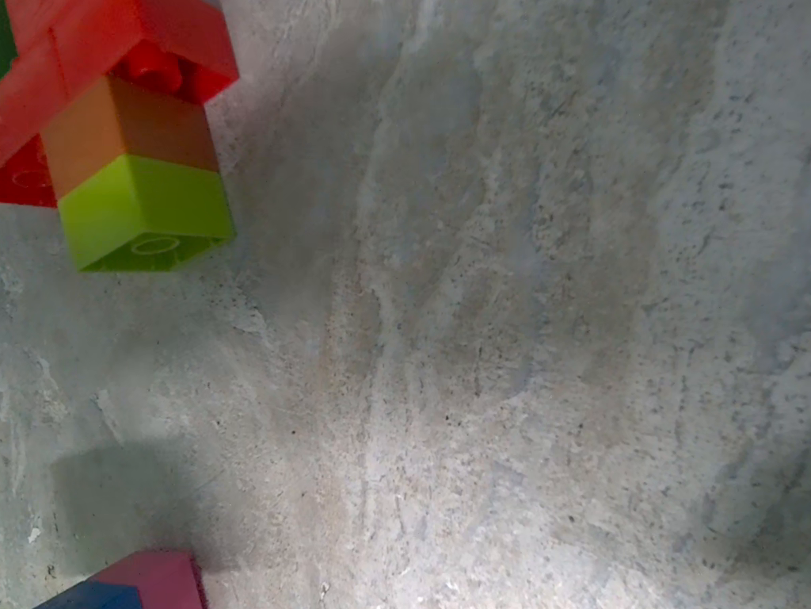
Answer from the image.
Question: Tapping the small green lego brick located at (146, 214) on its right edge sends it which way, away from the centre or toward the centre of the image?
(A) toward the centre (B) away from the centre
Answer: B

Question: Should the operator aim the camera further right or left to frame the small green lego brick located at (146, 214) in the middle?
(A) left (B) right
Answer: A

